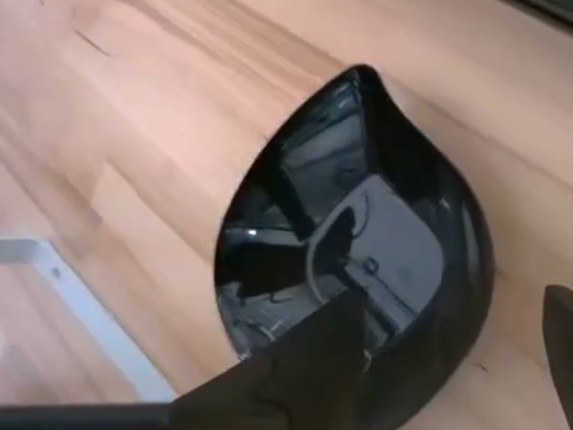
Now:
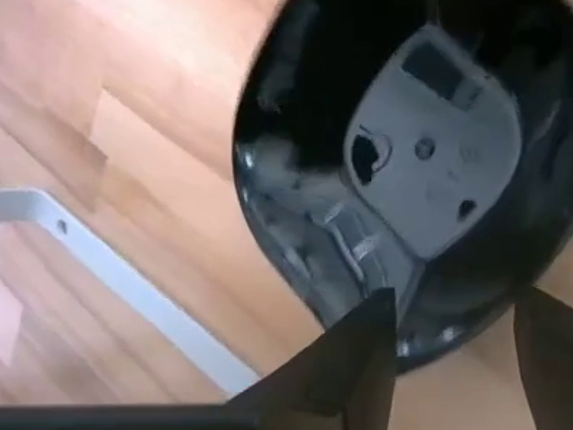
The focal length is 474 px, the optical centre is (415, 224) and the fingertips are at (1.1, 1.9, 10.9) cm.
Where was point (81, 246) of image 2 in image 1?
[69, 292]
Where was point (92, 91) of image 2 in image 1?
[98, 163]
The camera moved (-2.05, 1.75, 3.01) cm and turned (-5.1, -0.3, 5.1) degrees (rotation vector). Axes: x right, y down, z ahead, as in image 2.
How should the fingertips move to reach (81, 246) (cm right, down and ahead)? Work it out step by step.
In image 1: (69, 292)
Lens distortion: small
With the camera's turn undone = (69, 292) rotated by (5.1, 0.3, -5.1) degrees = (82, 279)
Disparity in y = 279 − 246 = 33 px
Pixels from centre = 279 − 224 = 55 px
Depth = (focal length × move down − pixels from centre × move ahead) / disparity = (474 × 1.75 − 55 × 3.01) / 33 = (829.5 − 165.55) / 33 = 663.95 / 33 = 20.1 cm
Right of the camera = (x − centre x) × depth / focal length = (81 − 415) × 20.1 / 474 = -14.2 cm
Down from the camera = (y − centre y) × depth / focal length = (246 − 224) × 20.1 / 474 = 0.9 cm
From the fingertips = (right, down, depth) − fingertips = (-14.2, 0.9, 20.1) − (1.1, 1.9, 10.9) = (-15.3, -1.0, 9.2) cm
Would the fingertips close on that exact spot? no
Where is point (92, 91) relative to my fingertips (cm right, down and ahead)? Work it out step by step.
In image 1: (98, 163)
Lens distortion: small
With the camera's turn undone = (98, 163) rotated by (5.1, 0.3, -5.1) degrees = (91, 149)
Disparity in y = 149 − 91 = 58 px
Pixels from centre = 149 − 224 = -75 px
Depth = (focal length × move down − pixels from centre × move ahead) / disparity = (474 × 1.75 − (-75) × 3.01) / 58 = (829.5 − (-225.75)) / 58 = 1055.25 / 58 = 18.2 cm
Right of the camera = (x − centre x) × depth / focal length = (92 − 415) × 18.2 / 474 = -12.4 cm
Down from the camera = (y − centre y) × depth / focal length = (91 − 224) × 18.2 / 474 = -5.1 cm
From the fingertips = (right, down, depth) − fingertips = (-12.4, -5.1, 18.2) − (1.1, 1.9, 10.9) = (-13.5, -7.0, 7.3) cm
Would the fingertips close on that exact spot? no
